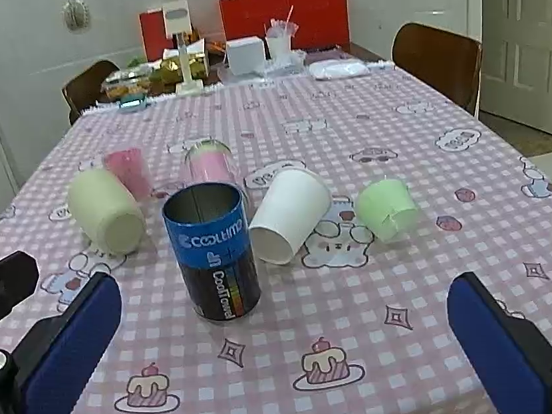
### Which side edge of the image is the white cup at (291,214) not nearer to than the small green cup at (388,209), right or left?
right

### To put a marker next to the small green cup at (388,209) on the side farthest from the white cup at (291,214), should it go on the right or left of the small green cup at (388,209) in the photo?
right

